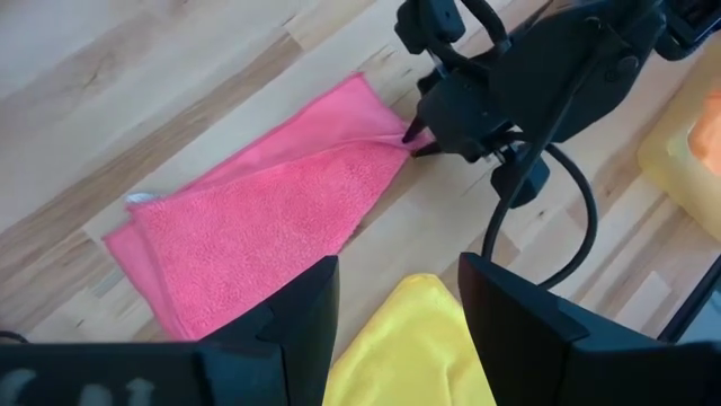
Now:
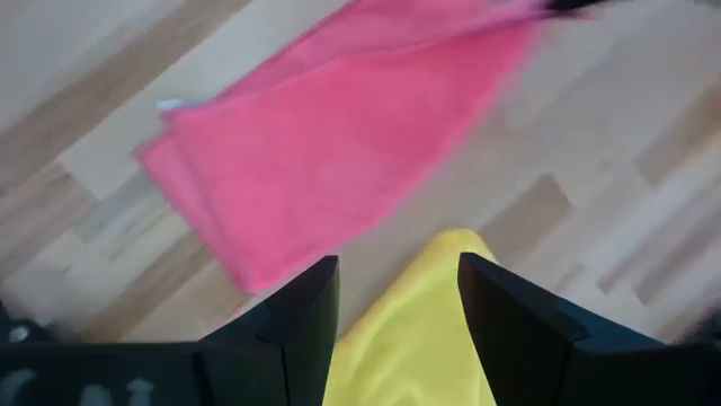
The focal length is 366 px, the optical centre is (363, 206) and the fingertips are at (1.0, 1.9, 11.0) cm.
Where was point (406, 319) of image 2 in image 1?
[379, 357]
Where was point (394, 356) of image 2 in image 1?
[373, 391]
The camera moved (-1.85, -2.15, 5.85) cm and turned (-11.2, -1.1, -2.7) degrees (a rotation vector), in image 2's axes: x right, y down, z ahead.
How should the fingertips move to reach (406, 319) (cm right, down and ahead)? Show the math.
Same point in image 1: (379, 357)
Lens distortion: small
With the camera's turn undone = (379, 357) rotated by (11.2, 1.1, 2.7) degrees = (380, 279)
Shift in y = 279 − 319 = -40 px
Pixels from centre = 279 − 206 = 73 px
Depth = (focal length × move down − pixels from centre × move ahead) ÷ shift = (366 × (-2.15) − 73 × 5.85) ÷ (-40) = (-786.9 − 427.05) ÷ (-40) = -1213.95 ÷ (-40) = 30.3 cm
Right of the camera = (x − centre x) × depth ÷ focal length = (406 − 363) × 30.3 ÷ 366 = 3.6 cm
Down from the camera = (y − centre y) × depth ÷ focal length = (319 − 206) × 30.3 ÷ 366 = 9.4 cm
Offset = (right, down, depth) − fingertips = (3.6, 9.4, 30.3) − (1.0, 1.9, 11.0) = (2.6, 7.5, 19.3) cm
Between the fingers? no
